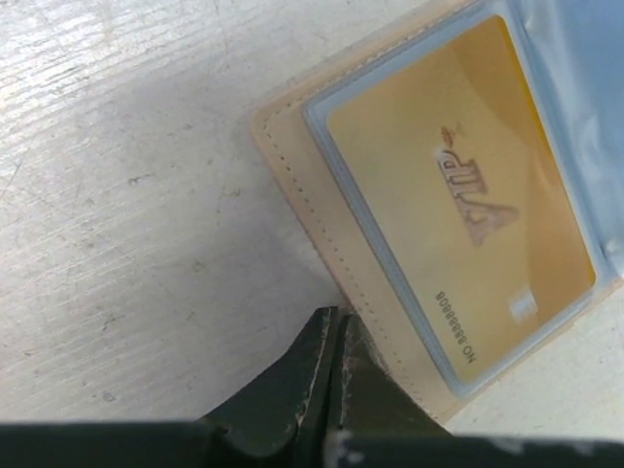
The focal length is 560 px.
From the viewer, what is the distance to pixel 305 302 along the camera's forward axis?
14.8 centimetres

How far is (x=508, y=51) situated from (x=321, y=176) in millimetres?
60

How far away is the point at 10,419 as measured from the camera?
13.6 cm

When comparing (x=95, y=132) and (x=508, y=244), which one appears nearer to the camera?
(x=95, y=132)

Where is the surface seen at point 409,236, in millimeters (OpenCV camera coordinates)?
(26, 1, 148)

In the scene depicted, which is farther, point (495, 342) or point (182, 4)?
point (495, 342)

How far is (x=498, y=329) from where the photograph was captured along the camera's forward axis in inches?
6.37

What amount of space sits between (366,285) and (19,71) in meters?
0.09

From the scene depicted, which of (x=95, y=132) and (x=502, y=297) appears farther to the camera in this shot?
(x=502, y=297)

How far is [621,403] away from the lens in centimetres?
18.7

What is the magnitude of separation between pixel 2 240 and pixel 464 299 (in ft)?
0.38

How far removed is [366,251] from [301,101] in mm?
42

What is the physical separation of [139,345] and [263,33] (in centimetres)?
8.1

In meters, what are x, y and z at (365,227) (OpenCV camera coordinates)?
(0.014, -0.002, 0.146)

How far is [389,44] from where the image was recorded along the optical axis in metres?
0.14

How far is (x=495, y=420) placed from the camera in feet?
0.57

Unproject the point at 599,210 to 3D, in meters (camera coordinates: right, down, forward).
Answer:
(0.089, -0.007, 0.166)

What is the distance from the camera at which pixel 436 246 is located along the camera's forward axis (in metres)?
0.15

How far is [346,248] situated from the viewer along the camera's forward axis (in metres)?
0.15

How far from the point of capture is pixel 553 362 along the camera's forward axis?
175 millimetres

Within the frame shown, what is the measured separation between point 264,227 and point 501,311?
0.07 meters
